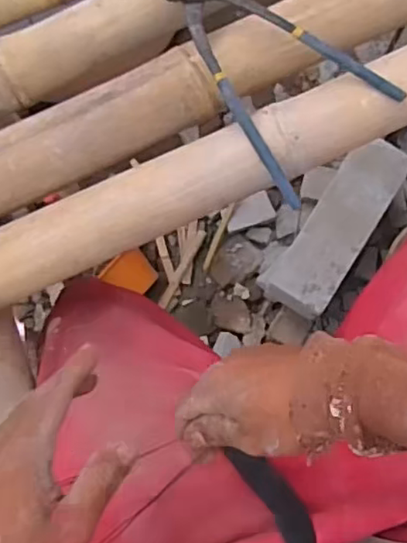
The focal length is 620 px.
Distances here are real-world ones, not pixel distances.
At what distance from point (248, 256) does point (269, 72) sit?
2.138 meters

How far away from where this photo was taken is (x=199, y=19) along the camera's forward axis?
531 mm

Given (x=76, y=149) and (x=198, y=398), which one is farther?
(x=76, y=149)

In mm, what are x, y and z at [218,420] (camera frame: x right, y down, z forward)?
(10, 95, 386)

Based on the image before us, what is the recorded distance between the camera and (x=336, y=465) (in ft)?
1.570

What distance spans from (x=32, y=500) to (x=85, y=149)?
0.326m

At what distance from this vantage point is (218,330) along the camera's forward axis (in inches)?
104.07

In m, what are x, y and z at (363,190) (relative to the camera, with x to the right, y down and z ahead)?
(0.536, -0.263, 2.053)

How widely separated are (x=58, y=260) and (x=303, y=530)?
0.286 m

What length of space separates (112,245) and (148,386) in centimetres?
13.3

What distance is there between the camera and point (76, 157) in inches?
21.74

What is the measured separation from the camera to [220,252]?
2.680 meters

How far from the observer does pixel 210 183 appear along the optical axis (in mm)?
525

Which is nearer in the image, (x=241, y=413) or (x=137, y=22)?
(x=241, y=413)

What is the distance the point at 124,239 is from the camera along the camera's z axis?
527 mm

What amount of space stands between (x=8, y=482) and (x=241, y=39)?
1.320ft

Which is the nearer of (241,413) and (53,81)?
(241,413)

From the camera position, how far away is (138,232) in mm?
527

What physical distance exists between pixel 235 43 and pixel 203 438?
0.337 meters

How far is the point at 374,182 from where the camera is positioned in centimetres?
205.9

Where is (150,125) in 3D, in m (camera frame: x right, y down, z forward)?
(-0.044, -0.125, 0.556)
